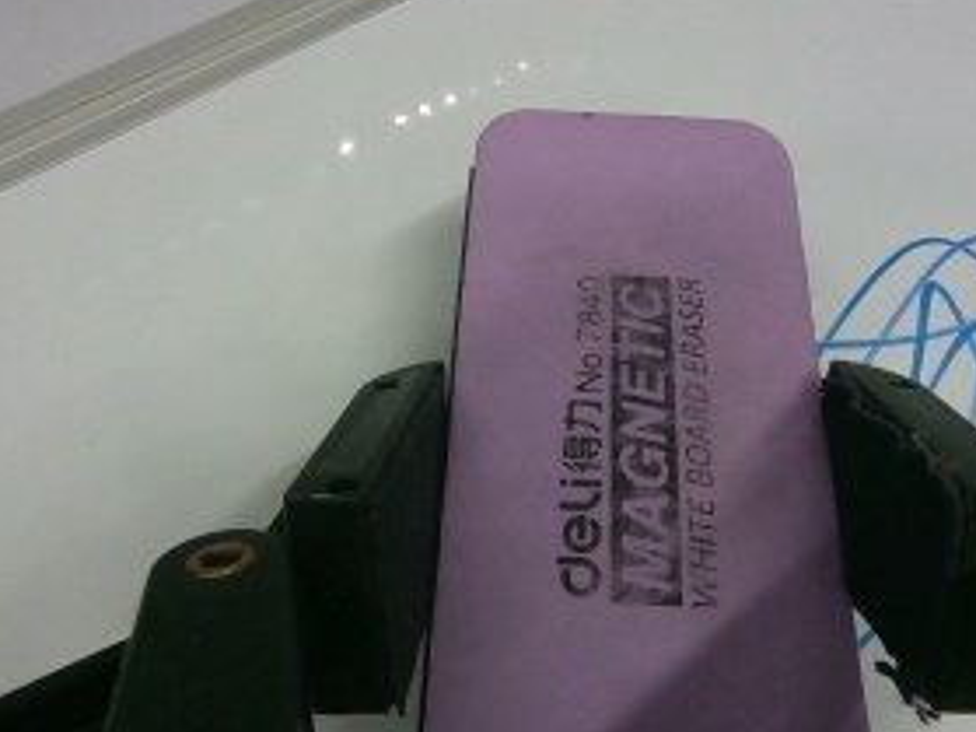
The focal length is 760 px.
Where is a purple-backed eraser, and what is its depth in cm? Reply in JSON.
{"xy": [641, 691], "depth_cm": 7.7}
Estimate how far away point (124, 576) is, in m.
0.115
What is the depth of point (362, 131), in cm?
15.4
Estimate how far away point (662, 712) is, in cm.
7.6
